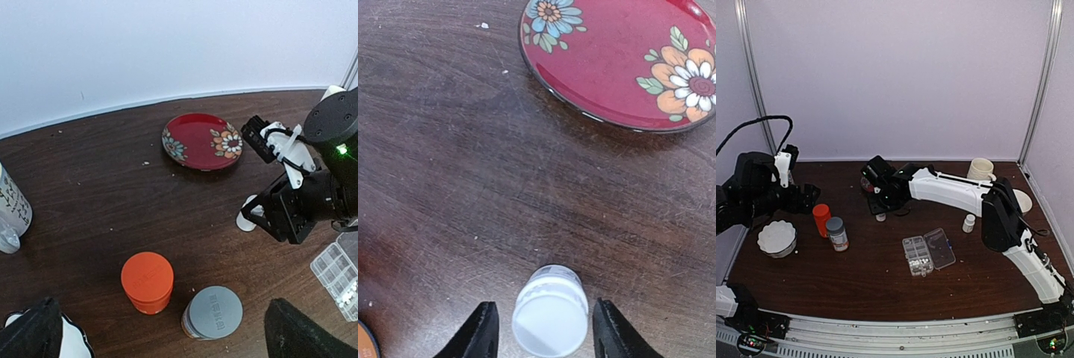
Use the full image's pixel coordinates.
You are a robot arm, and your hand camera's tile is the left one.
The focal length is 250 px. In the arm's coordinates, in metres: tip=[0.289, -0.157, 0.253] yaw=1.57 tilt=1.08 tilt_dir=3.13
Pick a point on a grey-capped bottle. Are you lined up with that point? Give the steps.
Grey-capped bottle: at (212, 313)
Where the gripper would land if lowered straight down: (160, 341)
Error right in the picture ≈ 0.048 m
Error up in the picture ≈ 0.021 m
Picture right, in the arm's axes = (cos(yaw), sin(yaw)) = (cos(1.57), sin(1.57)) = (0.001, 1.000)
Picture up, in the arm's axes = (-sin(yaw), cos(yaw)) = (-1.000, 0.001)
Move = error right × picture right + error up × picture up = 0.048 × (0.001, 1.000) + 0.021 × (-1.000, 0.001) = (-0.021, 0.048) m
New position = tip + move = (0.289, -0.157) + (-0.021, 0.048) = (0.268, -0.109) m
Distance to move = √((-0.021)² + 0.048²) = 0.052 m
Lined up (within 0.02 m)? 0.052 ≥ 0.02, so no
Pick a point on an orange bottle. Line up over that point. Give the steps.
Orange bottle: at (148, 281)
Where the gripper would land if lowered straight down: (160, 341)
Error right in the picture ≈ -0.013 m
Error up in the picture ≈ 0.054 m
Picture right, in the arm's axes = (cos(yaw), sin(yaw)) = (cos(1.57), sin(1.57)) = (0.001, 1.000)
Picture up, in the arm's axes = (-sin(yaw), cos(yaw)) = (-1.000, 0.001)
Move = error right × picture right + error up × picture up = -0.013 × (0.001, 1.000) + 0.054 × (-1.000, 0.001) = (-0.054, -0.013) m
New position = tip + move = (0.289, -0.157) + (-0.054, -0.013) = (0.235, -0.170) m
Distance to move = √((-0.054)² + (-0.013)²) = 0.056 m
Lined up before moving (within 0.02 m)? 0.056 ≥ 0.02, so no
